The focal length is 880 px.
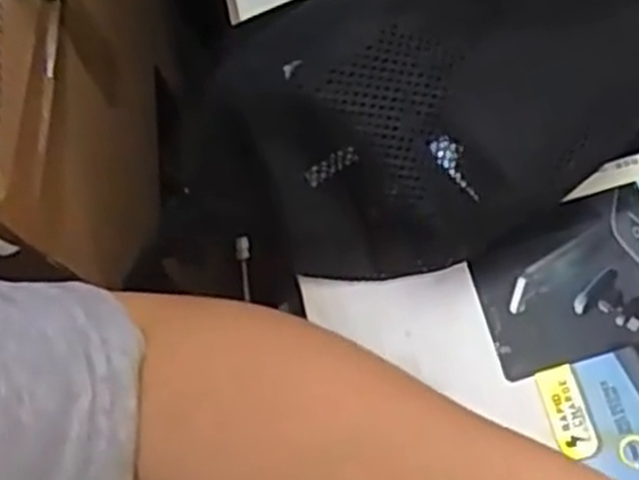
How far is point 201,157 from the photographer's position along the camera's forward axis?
41.7cm

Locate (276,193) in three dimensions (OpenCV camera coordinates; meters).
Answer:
(-0.019, -0.022, 0.420)

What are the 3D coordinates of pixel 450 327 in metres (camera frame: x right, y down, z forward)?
(0.062, 0.041, 0.411)

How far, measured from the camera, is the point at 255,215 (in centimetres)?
42.8

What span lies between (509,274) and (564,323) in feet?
0.11

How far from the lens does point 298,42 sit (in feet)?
1.26

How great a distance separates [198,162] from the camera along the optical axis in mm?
418

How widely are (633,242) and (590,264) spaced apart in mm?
25

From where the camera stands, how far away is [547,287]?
1.336ft

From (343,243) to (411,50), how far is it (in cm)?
10.4

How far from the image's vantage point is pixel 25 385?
314mm

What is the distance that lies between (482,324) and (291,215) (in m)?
0.10

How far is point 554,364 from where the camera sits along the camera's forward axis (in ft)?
1.28

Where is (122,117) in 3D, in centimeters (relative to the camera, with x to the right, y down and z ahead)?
(-11.4, -7.3, 53.9)

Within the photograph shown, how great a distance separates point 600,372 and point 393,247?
11.3 cm

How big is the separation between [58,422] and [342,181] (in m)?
0.16

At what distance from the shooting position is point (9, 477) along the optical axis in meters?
0.31

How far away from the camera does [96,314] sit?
35.2 cm
